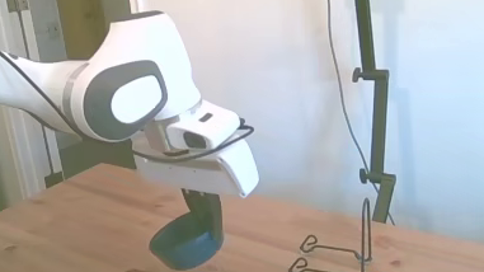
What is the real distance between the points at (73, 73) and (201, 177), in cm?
21.9
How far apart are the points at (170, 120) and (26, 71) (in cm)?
19.0
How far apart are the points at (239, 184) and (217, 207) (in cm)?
10.7
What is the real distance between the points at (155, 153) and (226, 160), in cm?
13.3
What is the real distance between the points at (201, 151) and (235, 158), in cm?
4.4
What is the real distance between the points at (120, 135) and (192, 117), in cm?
11.1
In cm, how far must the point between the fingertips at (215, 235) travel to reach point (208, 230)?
2.2
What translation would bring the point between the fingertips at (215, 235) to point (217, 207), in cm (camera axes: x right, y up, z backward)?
0.2, 4.7, 2.4
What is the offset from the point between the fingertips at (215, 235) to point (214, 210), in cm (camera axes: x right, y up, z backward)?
-0.4, 4.4, 3.1
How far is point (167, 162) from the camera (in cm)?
70.4
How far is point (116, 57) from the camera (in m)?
0.576
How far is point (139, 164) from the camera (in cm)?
74.7
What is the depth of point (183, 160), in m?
0.679
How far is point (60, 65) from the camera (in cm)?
64.3
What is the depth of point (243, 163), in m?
0.625
